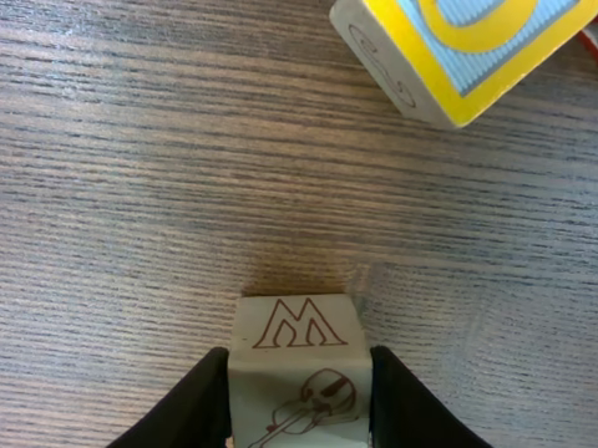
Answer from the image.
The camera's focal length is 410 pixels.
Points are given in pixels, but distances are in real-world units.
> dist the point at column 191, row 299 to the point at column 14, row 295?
4.8 cm
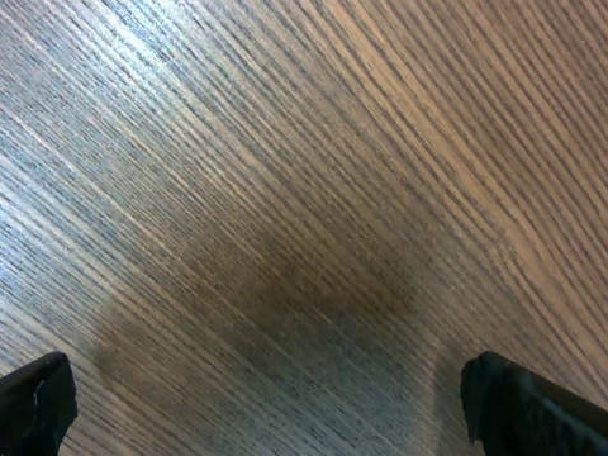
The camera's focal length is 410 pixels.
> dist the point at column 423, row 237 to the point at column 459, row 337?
3.2 cm
